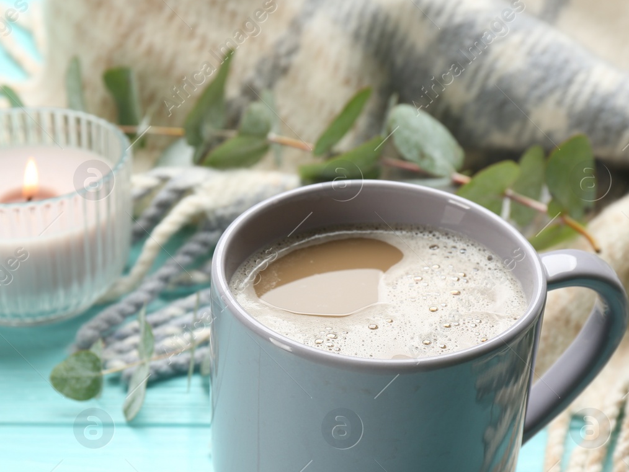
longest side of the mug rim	3.4 inches
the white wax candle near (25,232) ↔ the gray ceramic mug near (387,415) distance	7.1 inches
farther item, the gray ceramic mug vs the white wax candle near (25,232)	the white wax candle
